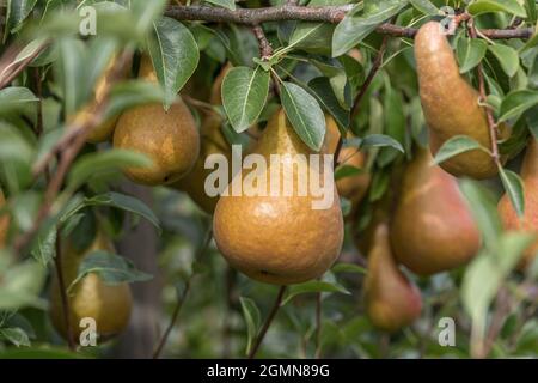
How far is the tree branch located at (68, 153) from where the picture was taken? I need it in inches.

about 26.9 inches

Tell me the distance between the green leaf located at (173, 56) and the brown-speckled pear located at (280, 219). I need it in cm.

about 12.4 centimeters

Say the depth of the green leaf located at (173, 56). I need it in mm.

about 937 millimeters

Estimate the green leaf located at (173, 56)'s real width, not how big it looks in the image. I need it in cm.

about 3.0 centimeters

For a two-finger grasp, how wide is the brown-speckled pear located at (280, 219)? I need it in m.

about 0.078 meters

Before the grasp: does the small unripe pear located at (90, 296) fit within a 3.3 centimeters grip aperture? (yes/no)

no

